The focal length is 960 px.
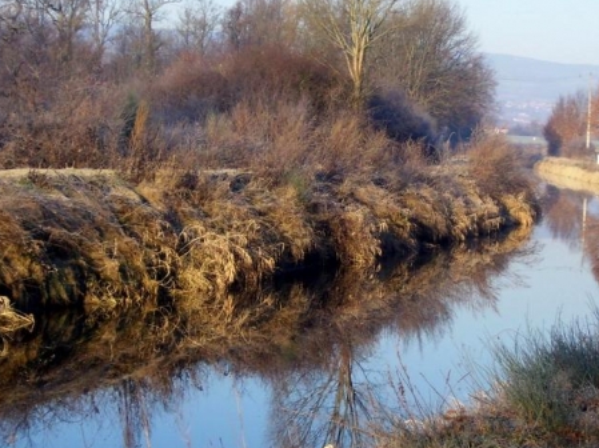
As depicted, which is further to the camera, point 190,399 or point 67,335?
point 67,335

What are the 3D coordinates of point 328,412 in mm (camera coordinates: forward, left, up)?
(8492, -261, -1675)

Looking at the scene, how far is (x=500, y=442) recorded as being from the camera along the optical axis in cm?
619

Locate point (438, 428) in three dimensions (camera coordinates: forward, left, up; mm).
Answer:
(6368, -930, -1375)

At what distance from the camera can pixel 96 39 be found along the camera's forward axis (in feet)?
133

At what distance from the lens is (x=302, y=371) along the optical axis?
10774mm

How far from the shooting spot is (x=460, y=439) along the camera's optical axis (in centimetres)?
611

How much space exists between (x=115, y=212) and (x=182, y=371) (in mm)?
5477

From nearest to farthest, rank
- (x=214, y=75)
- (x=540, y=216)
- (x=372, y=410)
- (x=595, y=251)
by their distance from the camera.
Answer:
1. (x=372, y=410)
2. (x=595, y=251)
3. (x=214, y=75)
4. (x=540, y=216)

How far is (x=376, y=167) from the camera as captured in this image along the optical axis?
24.3 meters

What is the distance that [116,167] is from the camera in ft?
59.1

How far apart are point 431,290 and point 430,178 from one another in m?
9.50

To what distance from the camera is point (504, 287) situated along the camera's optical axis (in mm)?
17304

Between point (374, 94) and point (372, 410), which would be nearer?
point (372, 410)

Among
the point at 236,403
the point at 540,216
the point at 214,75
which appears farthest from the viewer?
the point at 540,216

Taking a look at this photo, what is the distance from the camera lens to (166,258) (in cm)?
1577

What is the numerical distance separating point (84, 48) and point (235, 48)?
5458mm

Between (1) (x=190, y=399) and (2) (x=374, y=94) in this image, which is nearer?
(1) (x=190, y=399)

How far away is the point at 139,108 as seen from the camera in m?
19.4

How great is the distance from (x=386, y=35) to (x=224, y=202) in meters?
17.3

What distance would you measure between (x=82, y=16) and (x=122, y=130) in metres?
23.7

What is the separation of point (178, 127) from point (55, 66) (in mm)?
9172

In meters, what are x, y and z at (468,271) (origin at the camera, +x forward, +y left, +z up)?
(19.64, -3.51, -0.98)
